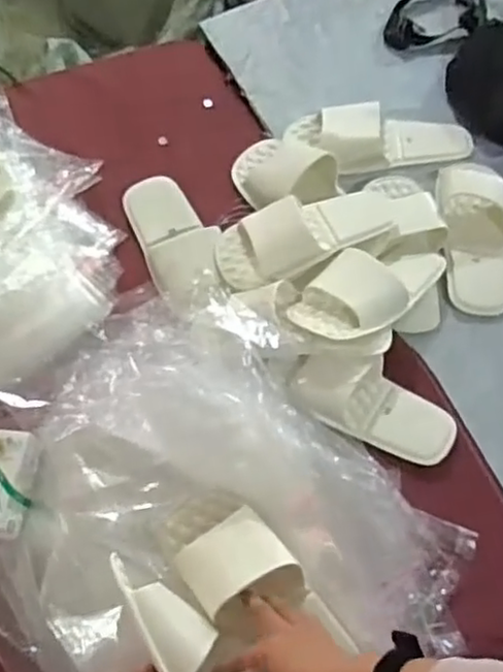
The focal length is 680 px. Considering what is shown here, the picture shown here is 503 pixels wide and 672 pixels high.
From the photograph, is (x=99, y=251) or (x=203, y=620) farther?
(x=99, y=251)

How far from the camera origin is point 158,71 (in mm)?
1069

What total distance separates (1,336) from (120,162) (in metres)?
0.316

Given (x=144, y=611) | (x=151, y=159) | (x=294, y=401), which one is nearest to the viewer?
(x=144, y=611)

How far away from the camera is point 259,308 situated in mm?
758

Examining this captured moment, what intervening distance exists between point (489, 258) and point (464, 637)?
464 mm

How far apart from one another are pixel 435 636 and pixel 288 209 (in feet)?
1.587

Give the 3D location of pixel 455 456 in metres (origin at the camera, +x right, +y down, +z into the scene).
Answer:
(0.231, 0.139, 0.752)

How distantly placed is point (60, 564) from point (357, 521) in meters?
0.300

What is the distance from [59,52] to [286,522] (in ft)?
3.046

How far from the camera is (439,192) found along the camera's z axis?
929 mm

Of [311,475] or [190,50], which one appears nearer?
[311,475]

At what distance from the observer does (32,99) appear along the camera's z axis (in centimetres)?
104.5

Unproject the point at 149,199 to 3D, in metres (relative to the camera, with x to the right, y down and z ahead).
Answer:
(-0.129, -0.169, 0.906)

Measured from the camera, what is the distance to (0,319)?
816mm

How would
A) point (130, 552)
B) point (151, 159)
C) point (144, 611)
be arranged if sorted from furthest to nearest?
point (151, 159) > point (130, 552) > point (144, 611)

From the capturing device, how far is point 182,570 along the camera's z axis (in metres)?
0.655

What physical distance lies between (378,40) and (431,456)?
662 millimetres

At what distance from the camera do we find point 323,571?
647 millimetres

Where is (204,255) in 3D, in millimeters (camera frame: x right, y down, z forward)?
(-55, -91, 833)

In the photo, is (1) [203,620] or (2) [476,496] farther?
(2) [476,496]

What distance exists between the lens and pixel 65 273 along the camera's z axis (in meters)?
0.855

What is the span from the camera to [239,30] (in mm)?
1100
